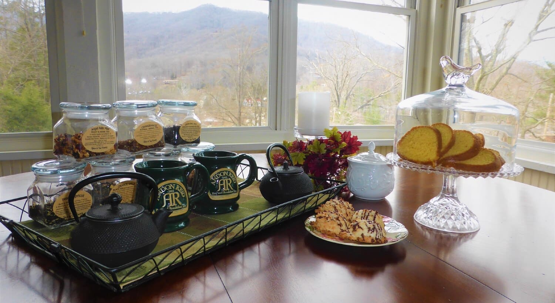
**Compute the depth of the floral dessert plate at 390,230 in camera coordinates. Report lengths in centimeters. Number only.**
85.5

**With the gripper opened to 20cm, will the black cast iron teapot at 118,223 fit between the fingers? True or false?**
True.

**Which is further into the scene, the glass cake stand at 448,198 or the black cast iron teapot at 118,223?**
glass cake stand

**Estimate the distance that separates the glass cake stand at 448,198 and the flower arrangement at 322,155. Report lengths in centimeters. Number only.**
33.6

